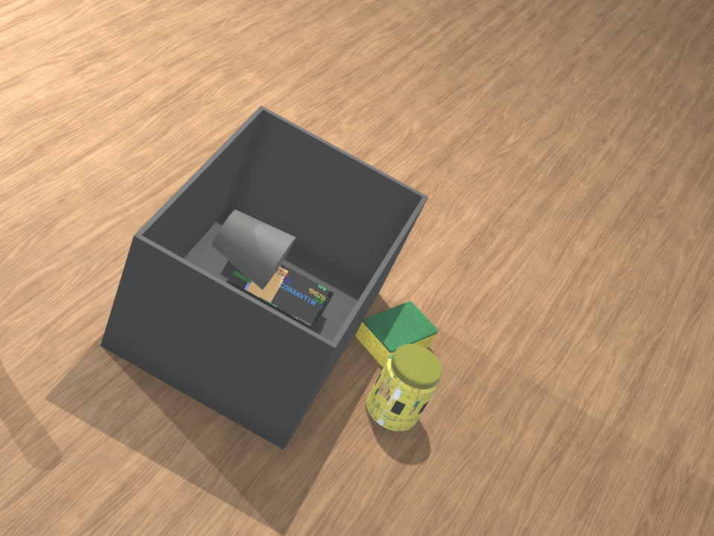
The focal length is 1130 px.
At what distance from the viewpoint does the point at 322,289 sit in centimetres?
169.9

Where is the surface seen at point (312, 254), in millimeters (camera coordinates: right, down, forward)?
(-74, -22, 1899)

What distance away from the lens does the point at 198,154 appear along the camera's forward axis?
2.000 metres

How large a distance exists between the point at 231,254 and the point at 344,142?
61.4 cm

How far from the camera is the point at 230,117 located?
83.06 inches

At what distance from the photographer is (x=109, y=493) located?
4.745ft

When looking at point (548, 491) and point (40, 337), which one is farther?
point (548, 491)

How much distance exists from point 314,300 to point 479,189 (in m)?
0.643

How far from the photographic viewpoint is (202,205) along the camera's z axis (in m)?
1.724

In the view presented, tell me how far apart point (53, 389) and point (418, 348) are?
1.709ft

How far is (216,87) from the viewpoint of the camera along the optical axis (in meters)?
2.164

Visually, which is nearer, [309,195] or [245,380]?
[245,380]

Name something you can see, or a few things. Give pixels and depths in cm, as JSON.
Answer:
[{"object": "box", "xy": [286, 292], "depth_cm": 170.1}, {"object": "jar", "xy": [404, 387], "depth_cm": 162.8}]

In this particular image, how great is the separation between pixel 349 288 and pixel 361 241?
3.40 inches

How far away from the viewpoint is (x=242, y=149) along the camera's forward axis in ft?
5.843

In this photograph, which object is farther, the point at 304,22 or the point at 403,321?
the point at 304,22

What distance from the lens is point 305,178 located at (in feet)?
5.967

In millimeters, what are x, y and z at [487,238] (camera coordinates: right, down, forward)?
(244, -55, 2122)
